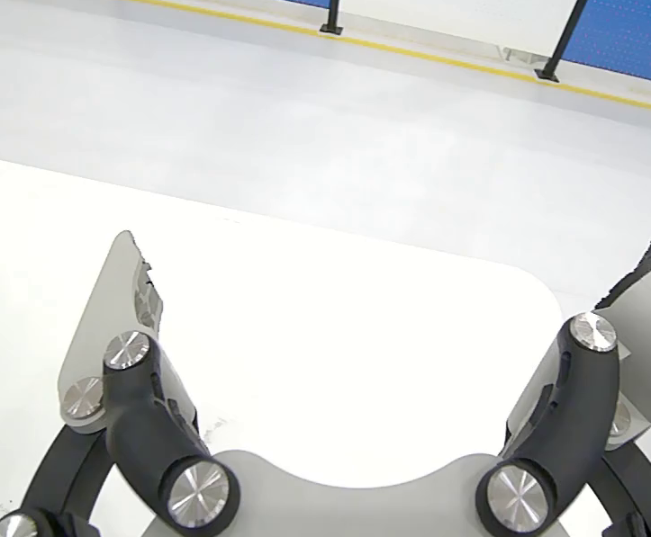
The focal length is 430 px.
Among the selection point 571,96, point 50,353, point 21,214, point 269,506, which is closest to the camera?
point 269,506

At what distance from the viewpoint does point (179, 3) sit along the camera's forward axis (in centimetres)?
263.0

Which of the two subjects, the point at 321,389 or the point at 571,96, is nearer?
the point at 321,389

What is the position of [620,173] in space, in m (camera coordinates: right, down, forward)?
(1.405, -0.429, 1.913)

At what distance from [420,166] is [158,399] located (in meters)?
1.802

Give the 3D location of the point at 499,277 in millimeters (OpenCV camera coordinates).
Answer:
(177, 17, 456)

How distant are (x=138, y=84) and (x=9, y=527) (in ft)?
7.428

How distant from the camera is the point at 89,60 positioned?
81.80 inches

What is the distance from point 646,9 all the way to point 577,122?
3.066 ft

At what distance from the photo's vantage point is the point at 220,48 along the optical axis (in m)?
2.290

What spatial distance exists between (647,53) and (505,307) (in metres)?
3.033

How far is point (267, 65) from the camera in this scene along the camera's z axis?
2224 millimetres

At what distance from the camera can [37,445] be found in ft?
1.087

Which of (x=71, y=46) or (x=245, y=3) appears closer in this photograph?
(x=71, y=46)

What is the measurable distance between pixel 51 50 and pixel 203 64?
0.718 metres

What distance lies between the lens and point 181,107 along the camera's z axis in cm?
190.4

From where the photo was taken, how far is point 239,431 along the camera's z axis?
346 mm

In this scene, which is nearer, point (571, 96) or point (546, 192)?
point (546, 192)

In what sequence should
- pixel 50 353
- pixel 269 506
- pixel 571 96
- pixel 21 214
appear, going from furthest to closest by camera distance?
pixel 571 96 > pixel 21 214 > pixel 50 353 > pixel 269 506

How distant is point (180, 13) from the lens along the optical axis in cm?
254.2

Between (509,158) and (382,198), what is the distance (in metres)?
0.713

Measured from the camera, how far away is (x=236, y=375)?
1.225 ft

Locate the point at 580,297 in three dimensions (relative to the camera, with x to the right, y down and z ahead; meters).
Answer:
(0.854, 0.123, 1.431)
